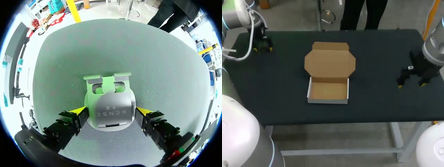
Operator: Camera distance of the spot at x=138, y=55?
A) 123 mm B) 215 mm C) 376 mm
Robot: A)
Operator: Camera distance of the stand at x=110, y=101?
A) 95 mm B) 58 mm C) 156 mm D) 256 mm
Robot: A)
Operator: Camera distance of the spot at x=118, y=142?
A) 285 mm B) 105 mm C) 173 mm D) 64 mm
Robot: B)
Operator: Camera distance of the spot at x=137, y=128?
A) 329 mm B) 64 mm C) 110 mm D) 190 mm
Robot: C)
